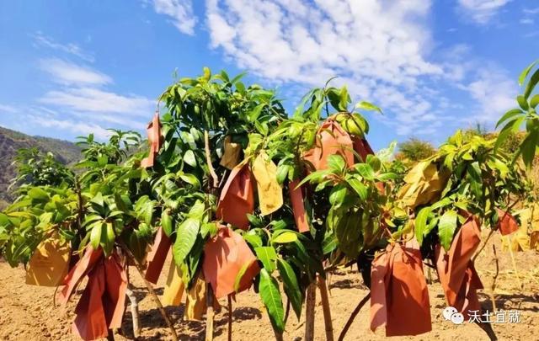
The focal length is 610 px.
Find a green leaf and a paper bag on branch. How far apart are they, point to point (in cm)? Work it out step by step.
Green leaf: pixel (272, 300), depth: about 165.3 cm
Paper bag on branch: pixel (461, 269), depth: about 177.7 cm
Difference in the image plane: about 55.3 cm
Depth difference = 177.7 - 165.3 = 12.4 cm
Total distance = sqrt(difference in the image plane^2 + depth difference^2) = sqrt(55.3^2 + 12.4^2) = 56.7 cm
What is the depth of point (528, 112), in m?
1.456
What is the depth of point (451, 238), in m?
1.756
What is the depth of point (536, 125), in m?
1.434
